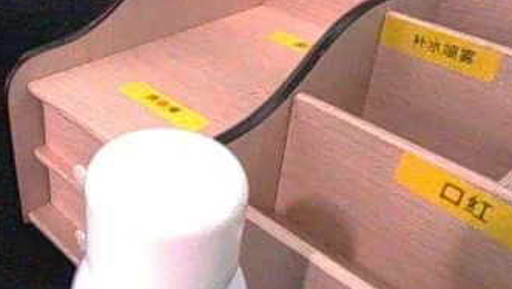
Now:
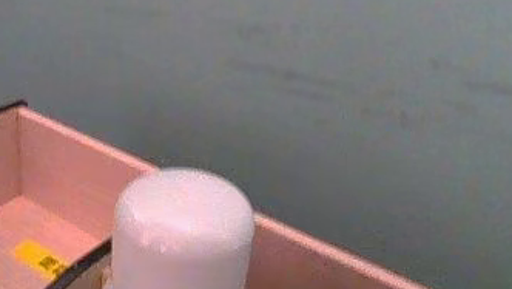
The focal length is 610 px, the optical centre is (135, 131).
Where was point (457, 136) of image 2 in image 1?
out of view
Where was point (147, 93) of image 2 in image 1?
out of view
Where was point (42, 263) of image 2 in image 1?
[295, 44]
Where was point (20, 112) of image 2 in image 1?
out of view
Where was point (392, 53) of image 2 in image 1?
out of view
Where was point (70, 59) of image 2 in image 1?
out of view
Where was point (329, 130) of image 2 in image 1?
out of view
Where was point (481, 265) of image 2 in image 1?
out of view
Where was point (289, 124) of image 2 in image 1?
out of view
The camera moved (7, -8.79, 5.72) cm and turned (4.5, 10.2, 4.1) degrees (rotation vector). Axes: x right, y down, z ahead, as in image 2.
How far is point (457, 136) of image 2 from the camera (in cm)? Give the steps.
Match in image 1: out of view, so can't triangulate
Depth ≈ 26.8 cm
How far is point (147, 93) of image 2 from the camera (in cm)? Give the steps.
Match in image 1: out of view, so can't triangulate
Depth ≈ 37.0 cm
